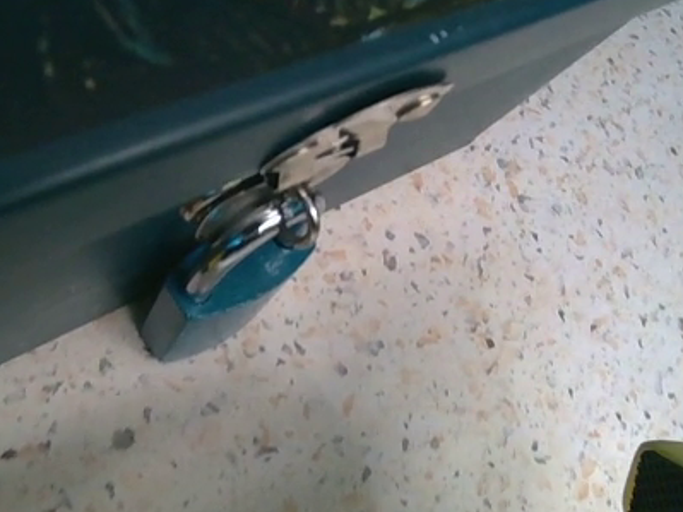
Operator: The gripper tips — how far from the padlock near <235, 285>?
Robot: 28 mm.
